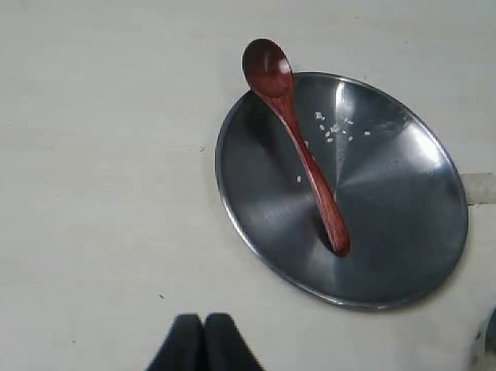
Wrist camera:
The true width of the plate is 7.9 inches.
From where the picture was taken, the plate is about 15.0 inches away.
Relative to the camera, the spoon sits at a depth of 14.5 inches.
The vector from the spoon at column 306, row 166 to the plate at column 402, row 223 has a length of 3.4 inches.
